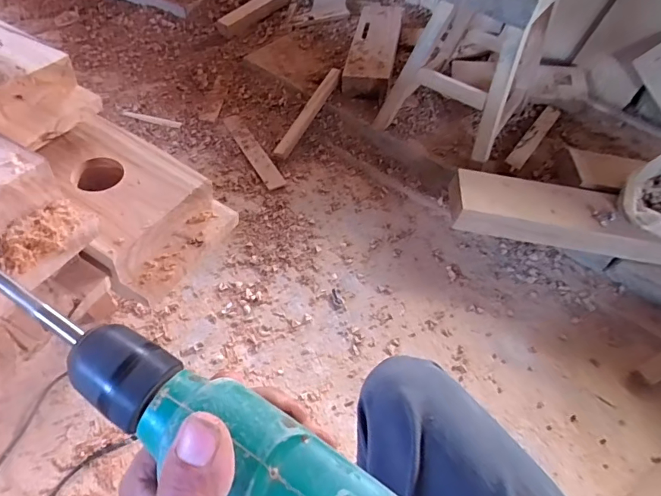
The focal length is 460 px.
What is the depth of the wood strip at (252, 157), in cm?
140.0
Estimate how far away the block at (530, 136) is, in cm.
132.9
